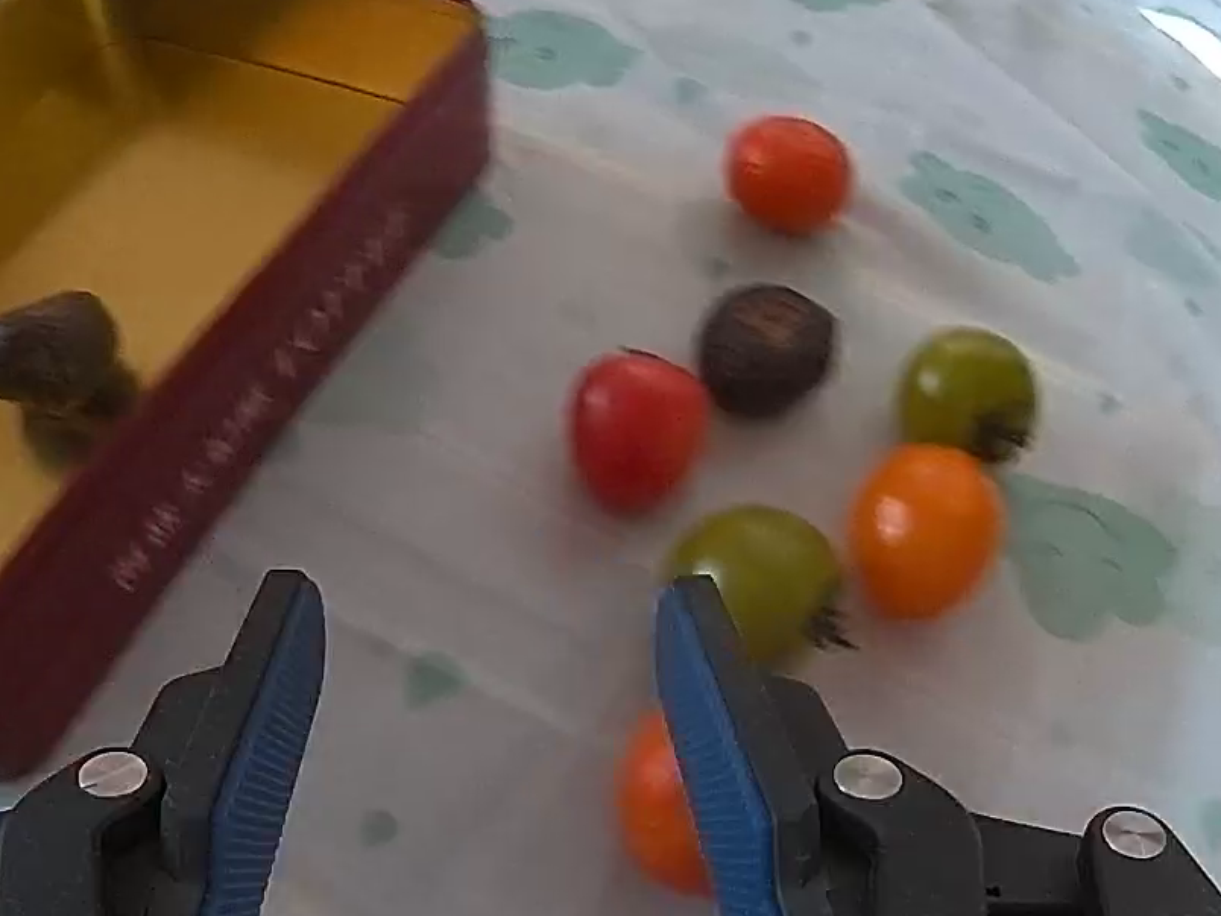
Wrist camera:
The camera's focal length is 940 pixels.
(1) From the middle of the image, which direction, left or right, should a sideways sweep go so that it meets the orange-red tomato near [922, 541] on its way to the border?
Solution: Right.
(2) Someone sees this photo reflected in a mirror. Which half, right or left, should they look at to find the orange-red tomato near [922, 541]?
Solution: Left.
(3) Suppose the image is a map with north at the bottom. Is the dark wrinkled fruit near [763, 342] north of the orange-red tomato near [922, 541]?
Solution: No.
